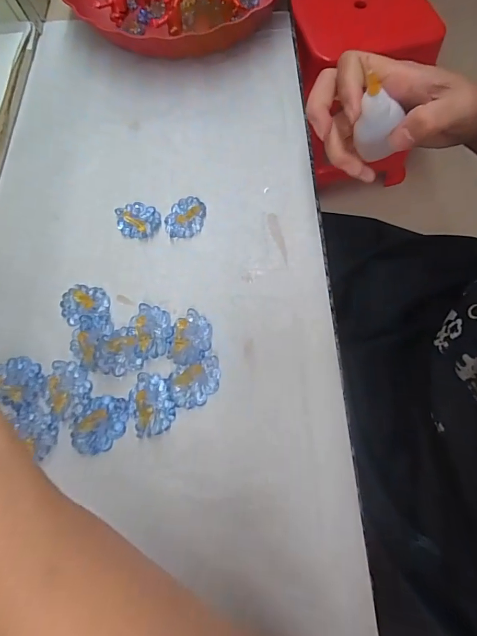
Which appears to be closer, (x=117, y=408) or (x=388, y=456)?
(x=117, y=408)

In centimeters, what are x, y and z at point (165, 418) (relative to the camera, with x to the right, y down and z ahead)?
(-4.8, 5.8, 27.4)

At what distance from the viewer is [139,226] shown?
0.293 metres

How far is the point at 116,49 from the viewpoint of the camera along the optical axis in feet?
1.056

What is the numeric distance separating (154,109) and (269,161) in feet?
0.409

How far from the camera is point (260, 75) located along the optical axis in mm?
320

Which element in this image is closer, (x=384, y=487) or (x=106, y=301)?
(x=106, y=301)

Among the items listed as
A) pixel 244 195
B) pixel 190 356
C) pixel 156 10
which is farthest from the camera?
pixel 156 10

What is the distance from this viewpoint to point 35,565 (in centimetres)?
16.1

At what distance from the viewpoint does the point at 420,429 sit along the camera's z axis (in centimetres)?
32.8

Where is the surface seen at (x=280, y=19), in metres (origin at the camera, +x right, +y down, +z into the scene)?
(0.045, -0.320, 0.335)

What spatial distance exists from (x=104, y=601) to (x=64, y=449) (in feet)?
0.389

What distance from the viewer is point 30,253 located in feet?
0.998

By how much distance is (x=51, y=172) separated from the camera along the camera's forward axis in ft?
1.060

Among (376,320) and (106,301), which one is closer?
(106,301)

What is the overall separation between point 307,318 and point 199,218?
4.51 inches

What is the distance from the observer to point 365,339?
1.209 ft

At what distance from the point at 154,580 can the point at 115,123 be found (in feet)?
1.071

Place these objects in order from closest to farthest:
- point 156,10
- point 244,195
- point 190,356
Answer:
point 190,356, point 244,195, point 156,10

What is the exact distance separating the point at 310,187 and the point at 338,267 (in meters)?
0.120

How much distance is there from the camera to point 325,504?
266 mm

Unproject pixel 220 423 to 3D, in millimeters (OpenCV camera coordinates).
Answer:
(-12, 62, 276)

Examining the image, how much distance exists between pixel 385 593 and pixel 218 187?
13.13 inches
